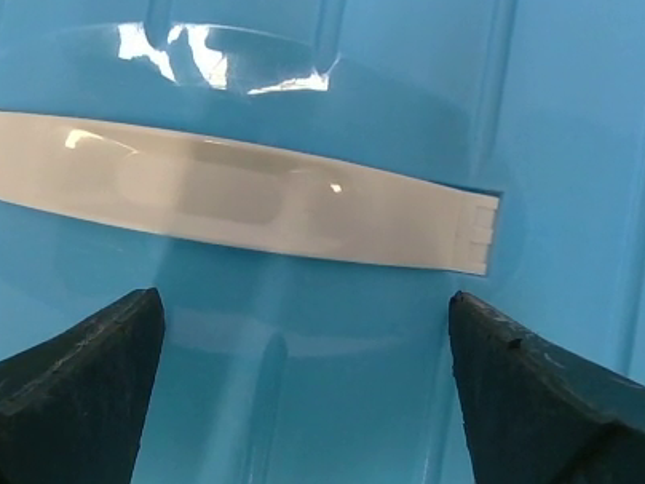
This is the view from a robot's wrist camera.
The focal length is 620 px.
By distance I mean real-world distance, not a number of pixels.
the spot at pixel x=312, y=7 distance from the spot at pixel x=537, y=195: 2.9 in
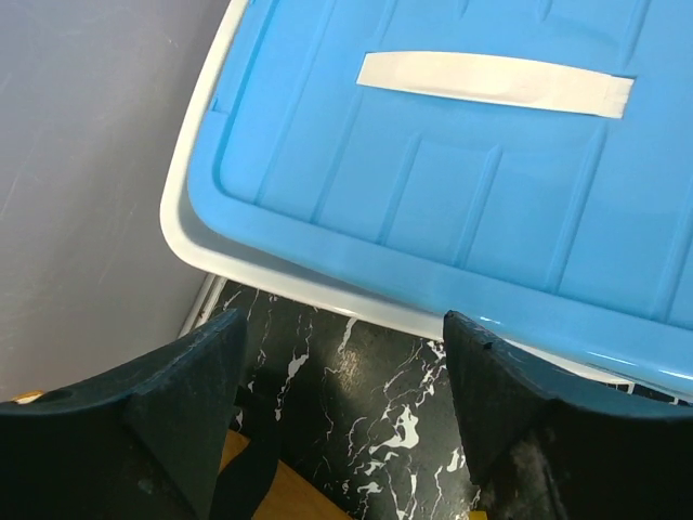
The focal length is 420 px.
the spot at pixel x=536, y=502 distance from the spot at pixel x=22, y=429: 3.2 in
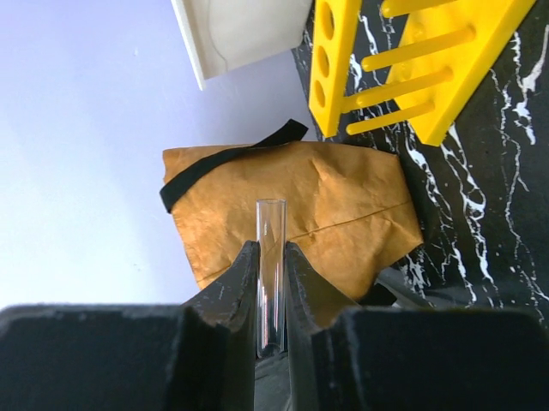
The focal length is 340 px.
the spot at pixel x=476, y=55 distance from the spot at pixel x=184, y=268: 23.6 in
